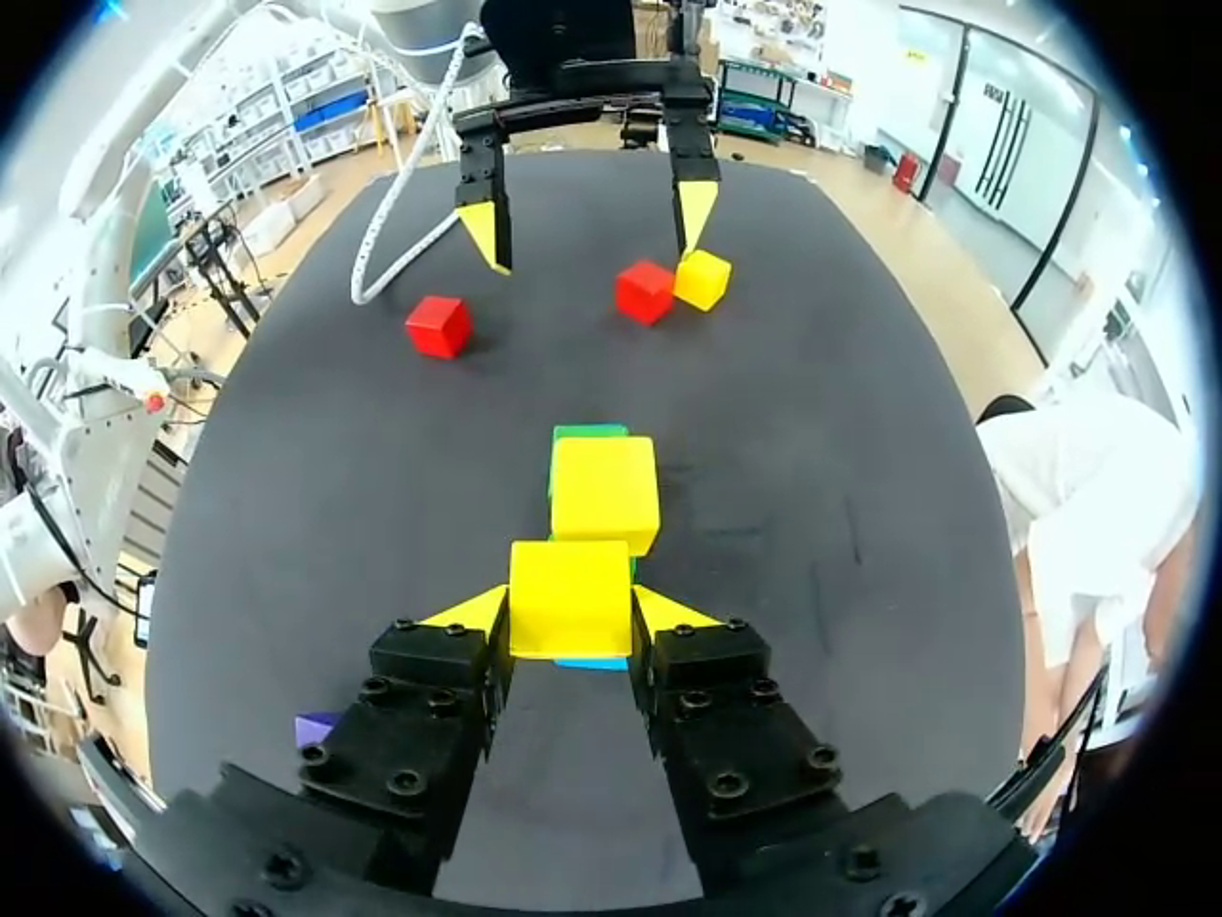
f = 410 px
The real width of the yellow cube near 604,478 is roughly 3cm.
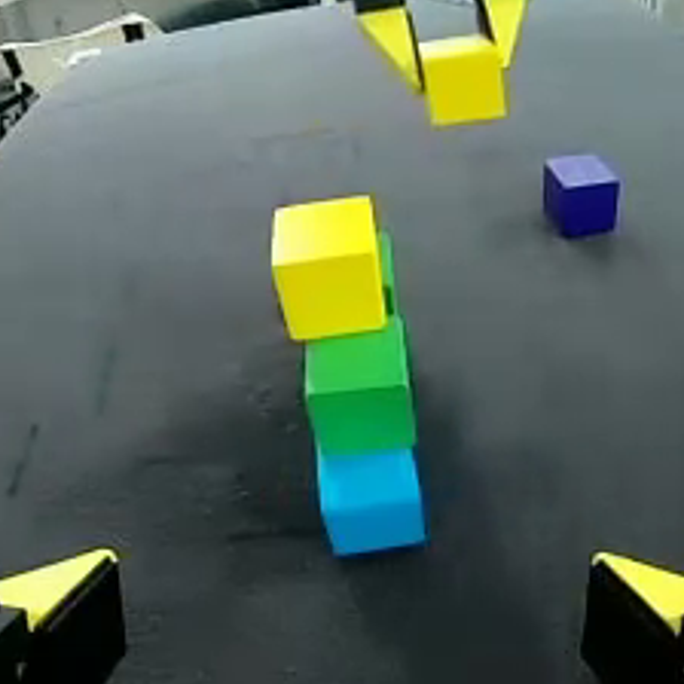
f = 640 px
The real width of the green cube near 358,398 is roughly 3cm.
